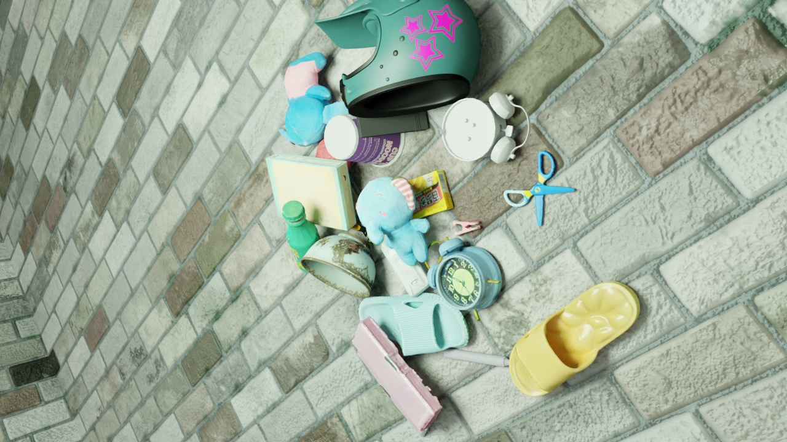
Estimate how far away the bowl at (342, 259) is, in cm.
116.5
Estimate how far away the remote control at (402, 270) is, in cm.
110.5
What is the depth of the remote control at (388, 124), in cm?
103.9
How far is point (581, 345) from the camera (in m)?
0.865
